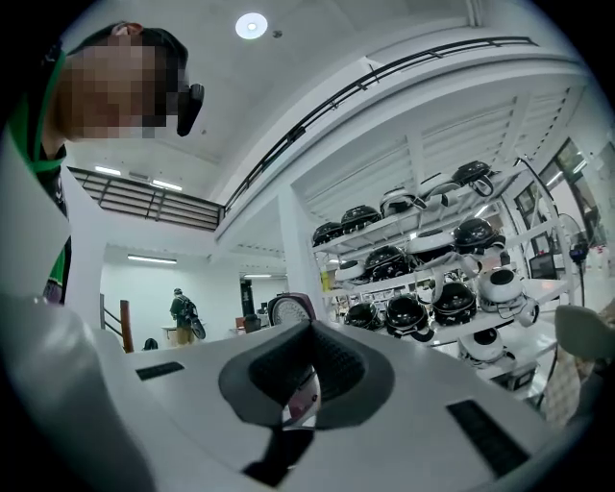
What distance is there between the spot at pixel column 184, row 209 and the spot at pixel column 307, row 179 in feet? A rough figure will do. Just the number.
10

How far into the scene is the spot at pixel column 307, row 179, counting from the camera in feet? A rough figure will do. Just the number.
5

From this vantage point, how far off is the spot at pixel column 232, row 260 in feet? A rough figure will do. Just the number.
15

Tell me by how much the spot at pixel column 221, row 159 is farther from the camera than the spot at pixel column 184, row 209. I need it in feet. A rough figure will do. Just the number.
4

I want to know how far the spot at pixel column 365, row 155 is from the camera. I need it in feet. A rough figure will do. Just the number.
5

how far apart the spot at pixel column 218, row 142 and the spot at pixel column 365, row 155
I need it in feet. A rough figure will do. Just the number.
14

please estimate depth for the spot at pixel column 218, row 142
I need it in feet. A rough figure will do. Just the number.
11

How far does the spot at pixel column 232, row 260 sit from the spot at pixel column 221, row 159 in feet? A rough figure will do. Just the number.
11

